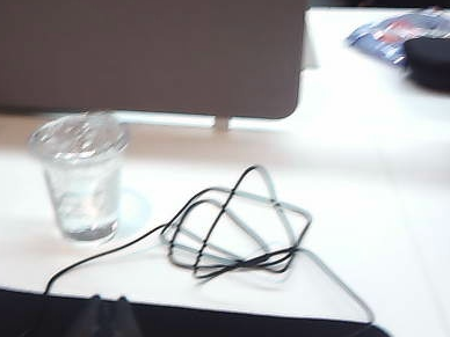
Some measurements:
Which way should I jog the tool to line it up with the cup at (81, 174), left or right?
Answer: left
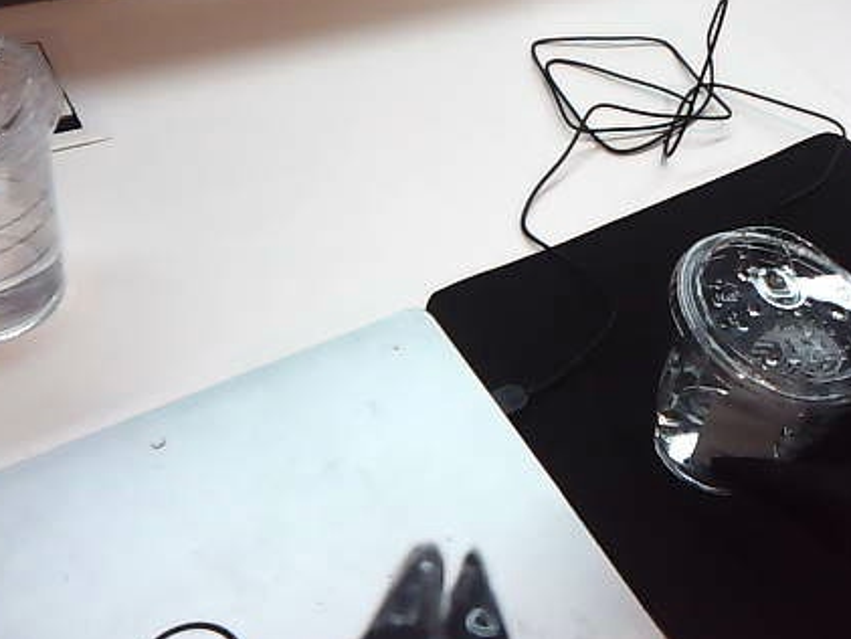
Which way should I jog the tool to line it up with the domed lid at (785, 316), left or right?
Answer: right
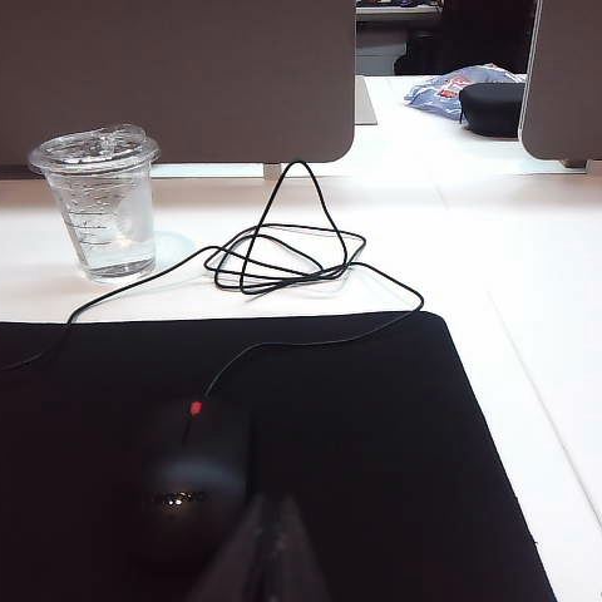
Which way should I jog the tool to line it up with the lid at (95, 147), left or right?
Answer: left
